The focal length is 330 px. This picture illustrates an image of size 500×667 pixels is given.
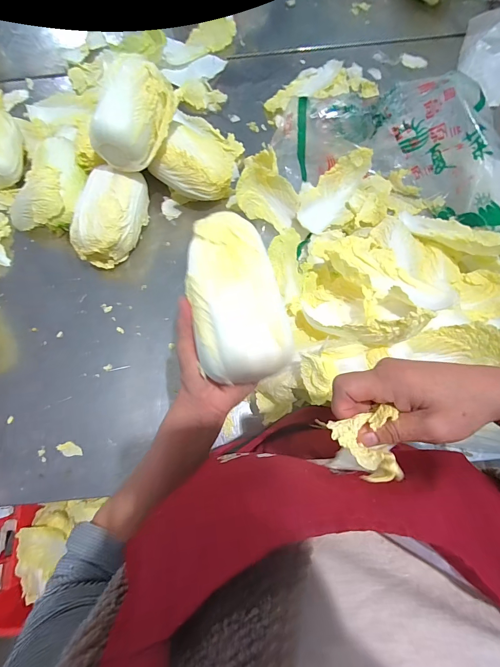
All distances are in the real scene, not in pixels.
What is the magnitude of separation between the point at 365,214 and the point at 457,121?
0.18 metres

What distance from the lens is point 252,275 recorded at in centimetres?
29.7

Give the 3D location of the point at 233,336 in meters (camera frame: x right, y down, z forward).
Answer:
(-0.014, 0.003, 0.277)

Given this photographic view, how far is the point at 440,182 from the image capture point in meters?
0.65

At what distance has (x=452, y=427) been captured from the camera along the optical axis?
8.32 inches

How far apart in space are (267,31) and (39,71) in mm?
596

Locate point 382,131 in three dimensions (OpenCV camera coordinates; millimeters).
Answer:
(255, -388, 632)

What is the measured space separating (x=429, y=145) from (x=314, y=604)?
25.69 inches

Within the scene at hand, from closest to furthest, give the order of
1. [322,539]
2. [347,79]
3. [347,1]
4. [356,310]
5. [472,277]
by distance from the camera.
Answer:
[322,539] < [356,310] < [472,277] < [347,79] < [347,1]

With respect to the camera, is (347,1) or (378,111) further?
(347,1)

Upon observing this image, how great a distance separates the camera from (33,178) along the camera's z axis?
1.893ft

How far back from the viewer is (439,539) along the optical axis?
0.18 m

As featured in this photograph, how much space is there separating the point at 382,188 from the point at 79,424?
2.219 ft

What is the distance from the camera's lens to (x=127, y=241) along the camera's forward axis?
596 millimetres

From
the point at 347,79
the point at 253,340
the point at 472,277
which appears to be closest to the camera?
the point at 253,340

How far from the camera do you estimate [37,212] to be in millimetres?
589

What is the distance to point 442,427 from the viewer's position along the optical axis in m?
0.21

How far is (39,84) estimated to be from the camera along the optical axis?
79.1cm

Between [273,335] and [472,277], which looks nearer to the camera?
[273,335]

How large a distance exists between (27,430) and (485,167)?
91.5 cm

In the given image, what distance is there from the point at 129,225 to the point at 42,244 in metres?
0.22

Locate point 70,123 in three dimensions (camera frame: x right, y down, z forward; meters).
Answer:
(-0.402, -0.470, 0.733)
